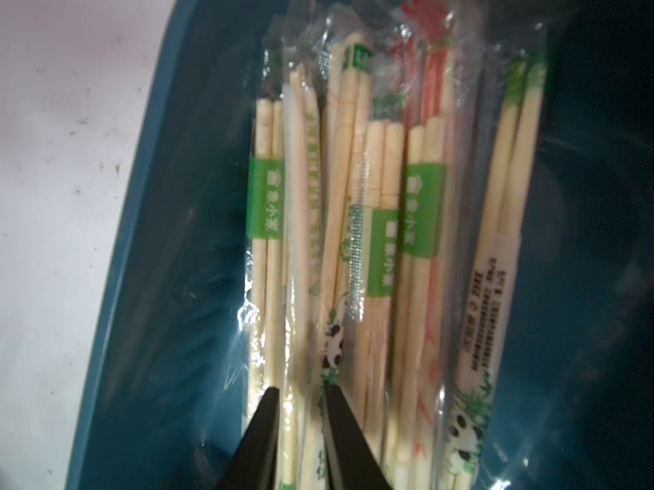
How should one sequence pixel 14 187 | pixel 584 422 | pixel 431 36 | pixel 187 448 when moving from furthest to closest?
pixel 14 187
pixel 187 448
pixel 584 422
pixel 431 36

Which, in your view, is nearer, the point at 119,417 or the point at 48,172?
the point at 119,417

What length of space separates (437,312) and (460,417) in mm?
40

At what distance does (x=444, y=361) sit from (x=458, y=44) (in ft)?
0.324

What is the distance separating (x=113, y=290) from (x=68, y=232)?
130 millimetres

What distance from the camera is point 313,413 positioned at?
0.355 feet

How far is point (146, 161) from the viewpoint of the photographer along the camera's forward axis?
2.77 inches

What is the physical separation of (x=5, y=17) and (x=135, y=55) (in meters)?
0.105

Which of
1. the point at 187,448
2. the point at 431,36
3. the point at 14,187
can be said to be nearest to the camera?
the point at 431,36

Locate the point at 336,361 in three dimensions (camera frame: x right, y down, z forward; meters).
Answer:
(0.003, 0.042, 0.107)

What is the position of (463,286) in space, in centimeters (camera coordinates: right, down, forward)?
(4.8, 1.4, 10.3)

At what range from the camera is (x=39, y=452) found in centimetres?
19.1

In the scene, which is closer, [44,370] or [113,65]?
[113,65]

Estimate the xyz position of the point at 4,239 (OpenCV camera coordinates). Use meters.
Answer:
(-0.226, -0.004, 0.174)

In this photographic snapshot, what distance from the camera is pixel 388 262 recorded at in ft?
0.328

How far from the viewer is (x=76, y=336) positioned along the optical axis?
0.169m

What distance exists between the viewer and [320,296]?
103 mm

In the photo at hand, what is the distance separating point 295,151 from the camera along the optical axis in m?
0.094

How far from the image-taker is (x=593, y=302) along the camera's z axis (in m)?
0.110

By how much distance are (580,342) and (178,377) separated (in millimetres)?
163

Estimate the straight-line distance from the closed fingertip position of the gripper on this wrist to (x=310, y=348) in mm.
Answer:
17

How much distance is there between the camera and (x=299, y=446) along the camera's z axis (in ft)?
0.362

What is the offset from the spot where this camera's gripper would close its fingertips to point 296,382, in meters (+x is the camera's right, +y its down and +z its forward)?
(-0.005, 0.000, 0.012)

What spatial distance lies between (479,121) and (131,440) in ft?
0.558

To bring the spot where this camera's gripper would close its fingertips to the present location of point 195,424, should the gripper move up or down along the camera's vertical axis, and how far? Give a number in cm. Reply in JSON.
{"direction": "down", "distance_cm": 3.9}

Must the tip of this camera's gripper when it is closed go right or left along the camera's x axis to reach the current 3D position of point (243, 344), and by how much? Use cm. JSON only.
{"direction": "left", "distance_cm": 3.6}
